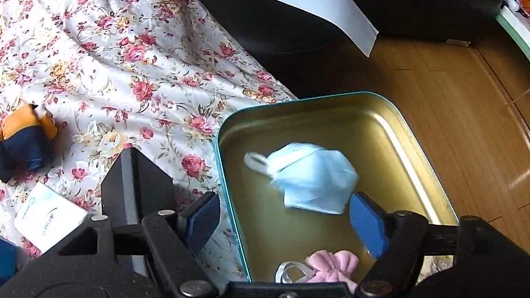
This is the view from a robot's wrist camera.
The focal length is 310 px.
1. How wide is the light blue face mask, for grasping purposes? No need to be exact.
5 centimeters.
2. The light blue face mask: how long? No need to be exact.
10 centimeters.
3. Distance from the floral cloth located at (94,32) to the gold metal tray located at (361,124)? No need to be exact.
35 centimeters.
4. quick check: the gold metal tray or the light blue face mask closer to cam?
The light blue face mask.
